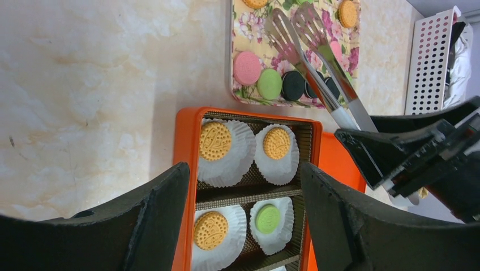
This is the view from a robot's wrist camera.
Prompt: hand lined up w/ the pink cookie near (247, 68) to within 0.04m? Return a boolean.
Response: false

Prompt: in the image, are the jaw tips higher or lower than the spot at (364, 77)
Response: lower

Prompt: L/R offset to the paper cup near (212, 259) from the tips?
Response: left by 0.041m

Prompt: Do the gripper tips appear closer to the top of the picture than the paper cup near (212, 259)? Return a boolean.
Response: true

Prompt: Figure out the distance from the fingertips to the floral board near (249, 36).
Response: roughly 0.242m

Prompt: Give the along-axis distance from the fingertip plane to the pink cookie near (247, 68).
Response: roughly 0.201m

